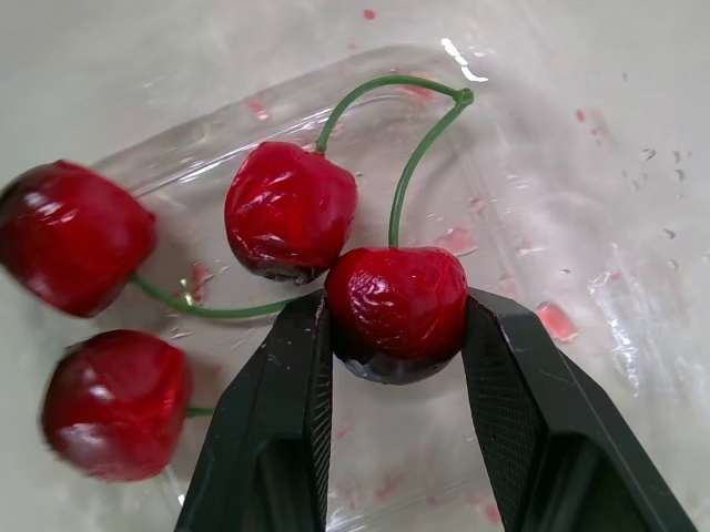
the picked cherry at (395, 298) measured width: 28mm
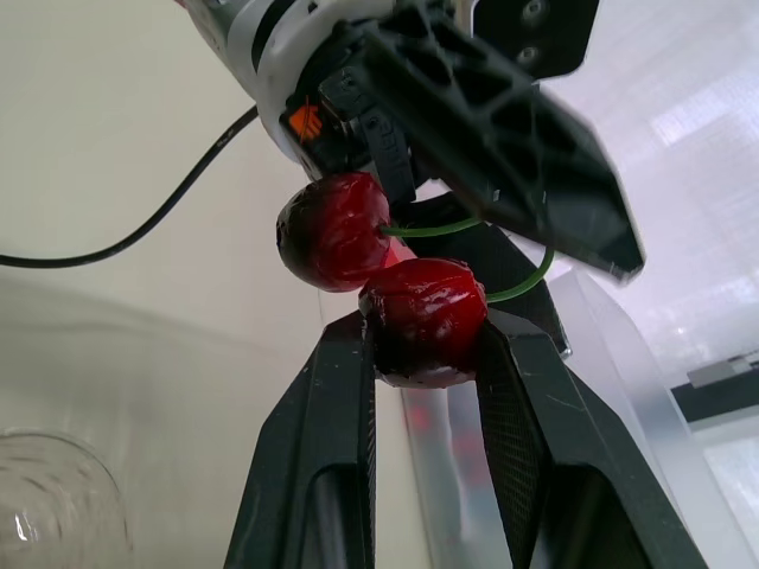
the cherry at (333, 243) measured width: 26mm
